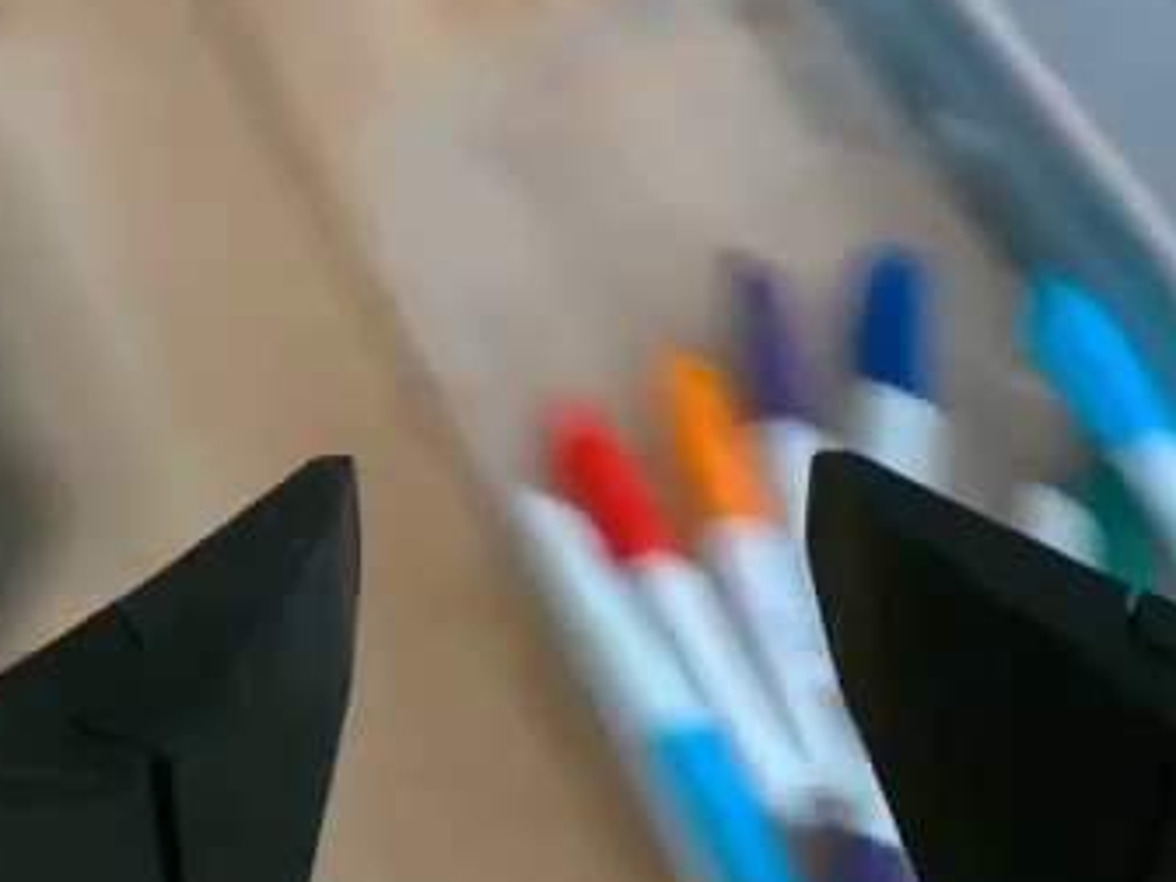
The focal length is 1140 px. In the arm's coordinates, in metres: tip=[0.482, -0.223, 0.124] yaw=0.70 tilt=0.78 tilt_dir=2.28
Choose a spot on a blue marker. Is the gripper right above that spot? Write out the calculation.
Blue marker: pixel (722, 838)
Going straight down, the gripper lands at: (559, 684)
Error right in the image ≈ 0.029 m
Error up in the image ≈ -0.029 m
Image right, in the arm's axes = (cos(yaw), sin(yaw)) = (cos(0.70), sin(0.70)) = (0.765, 0.644)
Image up, in the arm's axes = (-sin(yaw), cos(yaw)) = (-0.644, 0.765)
Move = error right × image right + error up × image up = 0.029 × (0.765, 0.644) + (-0.029) × (-0.644, 0.765) = (0.041, -0.004) m
Goal = tip + move = (0.482, -0.223) + (0.041, -0.004) = (0.523, -0.227) m
Distance to move = √(0.041² + (-0.004)²) = 0.041 m
Lined up (within 0.02 m)? 0.041 ≥ 0.02, so no
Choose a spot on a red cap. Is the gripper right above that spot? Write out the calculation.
Red cap: pixel (589, 463)
Going straight down, the gripper lands at: (559, 684)
Error right in the image ≈ 0.007 m
Error up in the image ≈ 0.042 m
Image right, in the arm's axes = (cos(yaw), sin(yaw)) = (cos(0.70), sin(0.70)) = (0.765, 0.644)
Image up, in the arm's axes = (-sin(yaw), cos(yaw)) = (-0.644, 0.765)
Move = error right × image right + error up × image up = 0.007 × (0.765, 0.644) + 0.042 × (-0.644, 0.765) = (-0.022, 0.037) m
Goal = tip + move = (0.482, -0.223) + (-0.022, 0.037) = (0.460, -0.186) m
Distance to move = √((-0.022)² + 0.037²) = 0.043 m
Lined up (within 0.02 m)? 0.043 ≥ 0.02, so no
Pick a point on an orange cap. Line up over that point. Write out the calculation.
Orange cap: pixel (698, 393)
Going straight down, the gripper lands at: (559, 684)
Error right in the image ≈ 0.030 m
Error up in the image ≈ 0.057 m
Image right, in the arm's axes = (cos(yaw), sin(yaw)) = (cos(0.70), sin(0.70)) = (0.765, 0.644)
Image up, in the arm's axes = (-sin(yaw), cos(yaw)) = (-0.644, 0.765)
Move = error right × image right + error up × image up = 0.030 × (0.765, 0.644) + 0.057 × (-0.644, 0.765) = (-0.014, 0.063) m
Goal = tip + move = (0.482, -0.223) + (-0.014, 0.063) = (0.468, -0.160) m
Distance to move = √((-0.014)² + 0.063²) = 0.065 m
Lined up before the move (within 0.02 m)? 0.065 ≥ 0.02, so no
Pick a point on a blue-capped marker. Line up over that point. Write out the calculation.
Blue-capped marker: pixel (1093, 369)
Going straight down, the gripper lands at: (559, 684)
Error right in the image ≈ 0.115 m
Error up in the image ≈ 0.062 m
Image right, in the arm's axes = (cos(yaw), sin(yaw)) = (cos(0.70), sin(0.70)) = (0.765, 0.644)
Image up, in the arm's axes = (-sin(yaw), cos(yaw)) = (-0.644, 0.765)
Move = error right × image right + error up × image up = 0.115 × (0.765, 0.644) + 0.062 × (-0.644, 0.765) = (0.048, 0.121) m
Goal = tip + move = (0.482, -0.223) + (0.048, 0.121) = (0.530, -0.102) m
Distance to move = √(0.048² + 0.121²) = 0.130 m
Lined up before the move (within 0.02 m)? 0.130 ≥ 0.02, so no
